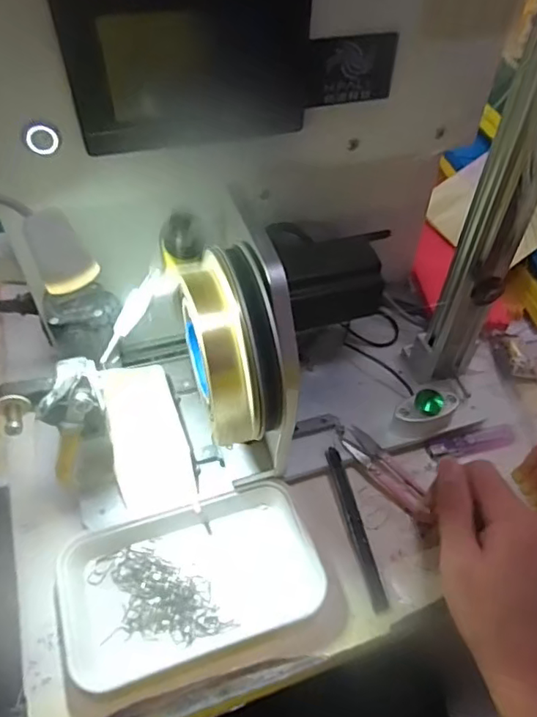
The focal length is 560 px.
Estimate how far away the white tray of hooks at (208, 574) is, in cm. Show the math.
Edge pixels: (59, 630), (310, 537)
True size: about 19.1 cm
Size in pixels = sqrt((310 - 59)^2 + (630 - 537)^2) = 268 px
Depth = focal length * true size / size in pixels = 560 * 19.1 / 268 = 39.9 cm
